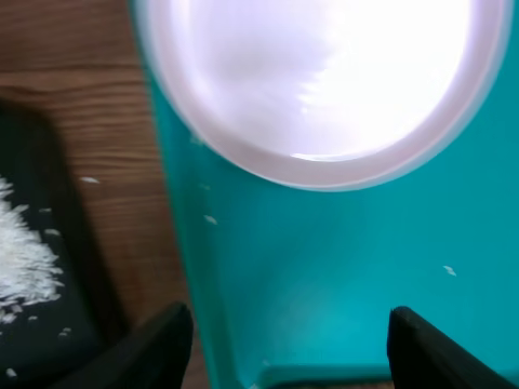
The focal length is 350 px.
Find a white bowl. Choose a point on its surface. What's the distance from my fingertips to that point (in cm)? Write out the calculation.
Where the fingertips would meet: pixel (287, 319), depth ≈ 9.5 cm
White bowl: pixel (327, 88), depth ≈ 20.2 cm
Forward = object depth - fingertip depth = 20.2 - 9.5 = 10.7 cm
Right of the fingertips ≈ 2.2 cm
Down from the fingertips ≈ -9.5 cm
Distance = √(forward² + right² + down²) = √(10.7² + 2.2² + (-9.5)²) = 14.5 cm
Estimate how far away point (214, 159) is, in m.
0.210
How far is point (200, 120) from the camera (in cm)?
18.6
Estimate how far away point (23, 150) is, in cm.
20.3
